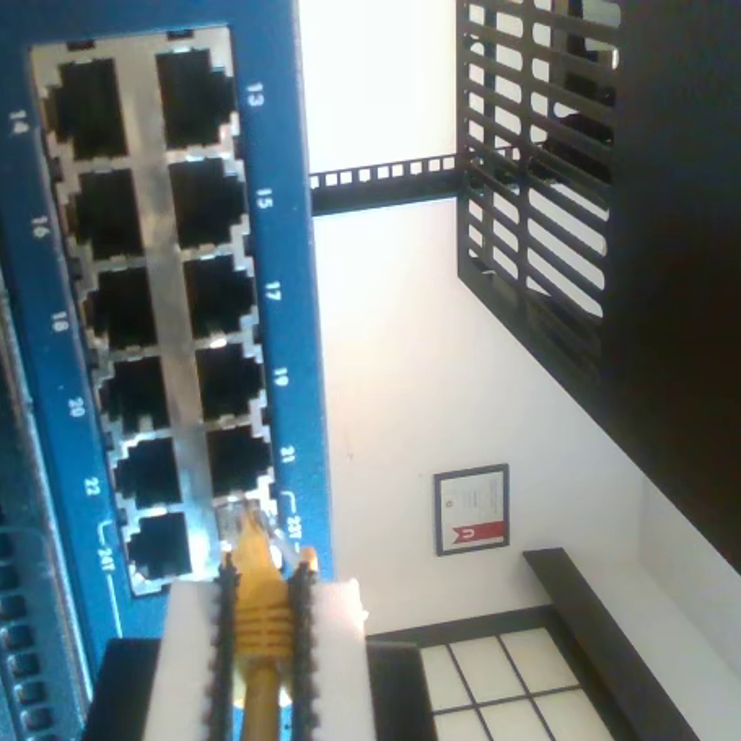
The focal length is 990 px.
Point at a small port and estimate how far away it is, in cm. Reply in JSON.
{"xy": [194, 90], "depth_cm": 13.2}
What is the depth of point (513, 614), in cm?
394.9
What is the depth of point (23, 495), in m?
0.143
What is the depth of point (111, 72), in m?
0.131
